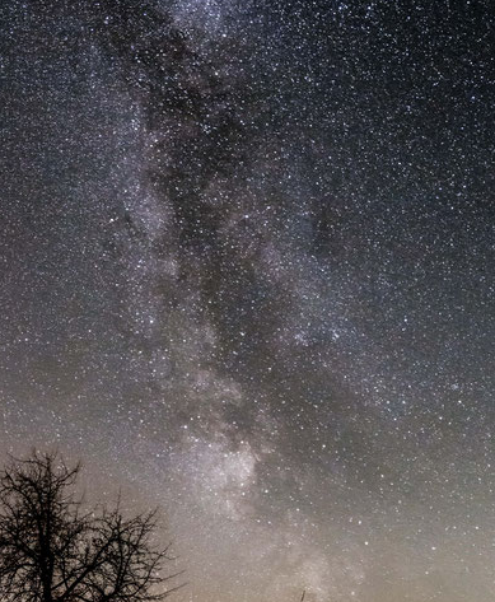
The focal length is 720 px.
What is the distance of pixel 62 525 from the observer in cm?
1763

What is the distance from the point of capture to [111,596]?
16857mm

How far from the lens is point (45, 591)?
17.0 meters

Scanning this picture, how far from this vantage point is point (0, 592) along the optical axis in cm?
1649
